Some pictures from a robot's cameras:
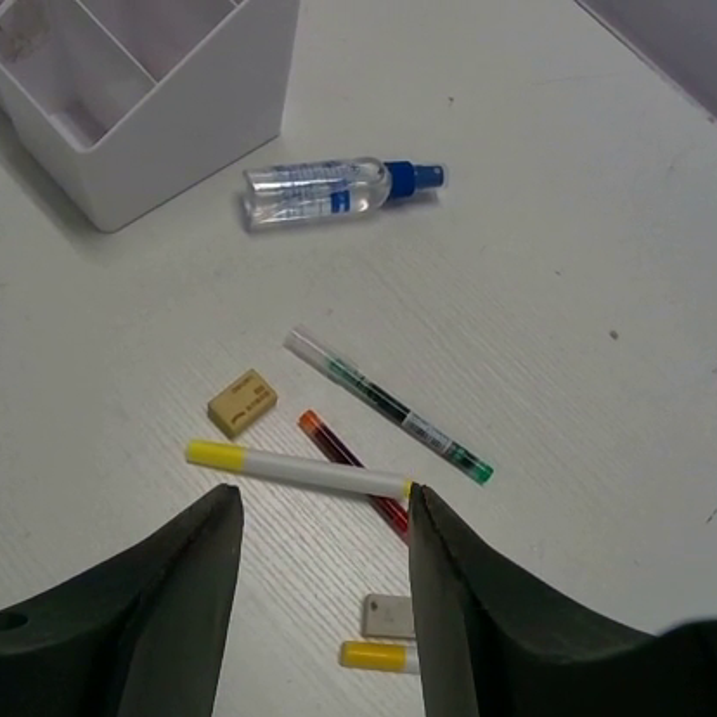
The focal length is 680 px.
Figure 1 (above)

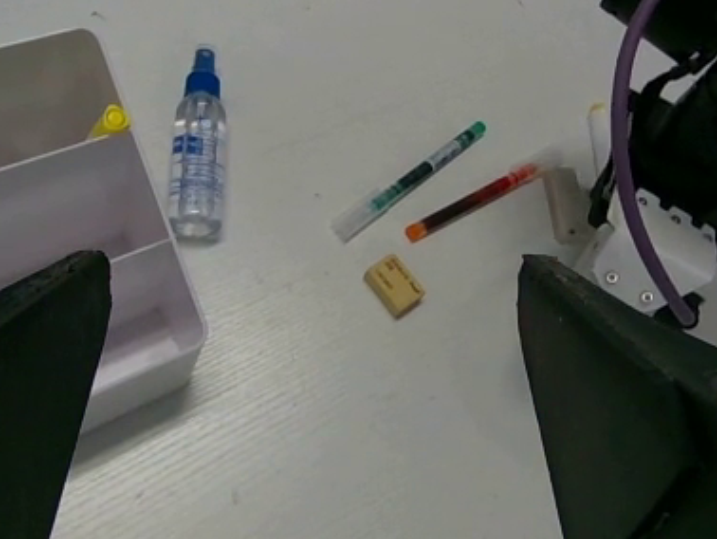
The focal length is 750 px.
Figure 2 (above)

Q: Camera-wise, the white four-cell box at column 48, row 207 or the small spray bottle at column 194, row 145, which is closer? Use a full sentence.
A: Of the white four-cell box at column 48, row 207 and the small spray bottle at column 194, row 145, the camera is closer to the white four-cell box.
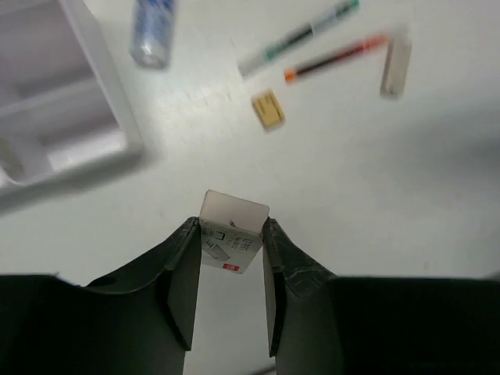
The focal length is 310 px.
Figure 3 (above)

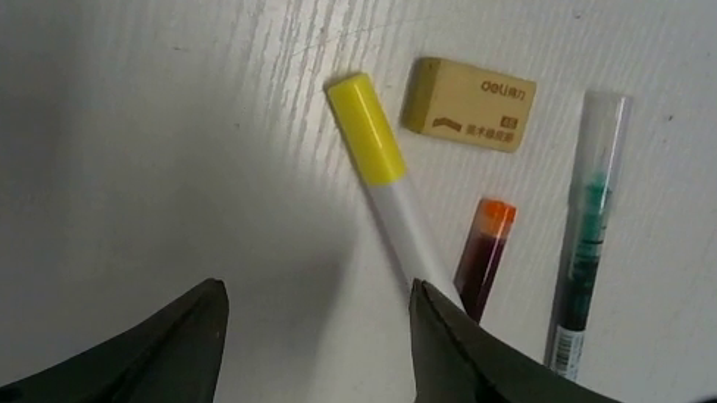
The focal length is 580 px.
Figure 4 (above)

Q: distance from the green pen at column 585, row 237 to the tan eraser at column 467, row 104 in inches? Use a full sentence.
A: The tan eraser at column 467, row 104 lies at a distance from the green pen at column 585, row 237 of about 2.7 in.
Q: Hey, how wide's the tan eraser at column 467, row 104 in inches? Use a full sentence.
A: The real-world width of the tan eraser at column 467, row 104 is close to 0.8 in.
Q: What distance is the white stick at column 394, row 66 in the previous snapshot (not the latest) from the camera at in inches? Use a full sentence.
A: Relative to the camera, the white stick at column 394, row 66 in the previous snapshot (not the latest) sits at a depth of 12.7 in.
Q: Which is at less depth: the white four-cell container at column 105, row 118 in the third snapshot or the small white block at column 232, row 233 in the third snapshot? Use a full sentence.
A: Between the white four-cell container at column 105, row 118 in the third snapshot and the small white block at column 232, row 233 in the third snapshot, the one closer to the camera is the small white block.
